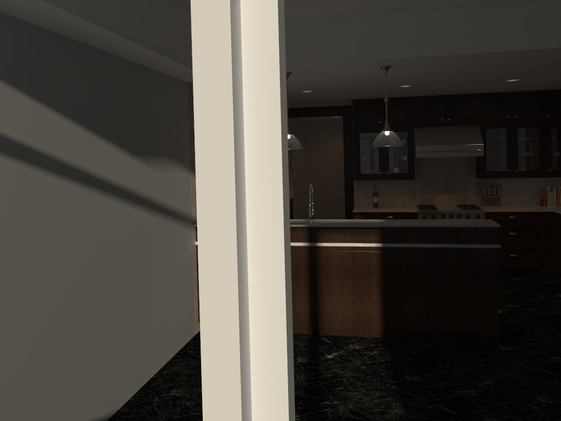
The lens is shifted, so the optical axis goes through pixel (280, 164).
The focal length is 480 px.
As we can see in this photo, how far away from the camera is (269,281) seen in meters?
0.80

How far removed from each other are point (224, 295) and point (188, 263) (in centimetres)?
406

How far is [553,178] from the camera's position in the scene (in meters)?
7.20

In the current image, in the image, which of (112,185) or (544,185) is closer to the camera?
(112,185)

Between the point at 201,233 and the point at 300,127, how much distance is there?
10.4 metres

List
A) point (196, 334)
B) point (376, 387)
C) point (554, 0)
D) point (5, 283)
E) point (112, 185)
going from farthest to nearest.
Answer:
point (196, 334) > point (554, 0) > point (376, 387) > point (112, 185) > point (5, 283)

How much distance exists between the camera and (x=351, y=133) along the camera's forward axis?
7.78 m

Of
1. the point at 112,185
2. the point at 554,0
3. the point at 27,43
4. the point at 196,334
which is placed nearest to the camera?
the point at 27,43

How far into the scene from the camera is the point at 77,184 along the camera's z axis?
2980 mm

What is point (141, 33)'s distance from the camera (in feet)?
10.5

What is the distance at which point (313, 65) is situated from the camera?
458cm

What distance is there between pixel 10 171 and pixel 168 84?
2.03 metres

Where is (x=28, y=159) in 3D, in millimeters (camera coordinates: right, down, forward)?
(-1339, -26, 2568)

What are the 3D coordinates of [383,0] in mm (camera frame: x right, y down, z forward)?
(852, -1351, 3989)

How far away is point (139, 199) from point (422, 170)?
5.07 metres

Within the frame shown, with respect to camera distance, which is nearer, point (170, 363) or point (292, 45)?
point (170, 363)

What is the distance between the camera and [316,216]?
37.7 feet

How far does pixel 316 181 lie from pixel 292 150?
68.2 inches

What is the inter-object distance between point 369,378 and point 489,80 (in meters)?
3.88

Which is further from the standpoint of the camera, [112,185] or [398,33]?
[398,33]

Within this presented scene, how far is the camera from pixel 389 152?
7.39 metres

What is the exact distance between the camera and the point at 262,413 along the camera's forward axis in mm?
812

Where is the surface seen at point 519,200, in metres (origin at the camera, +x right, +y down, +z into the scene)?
(3.60, 0.54, 7.31)
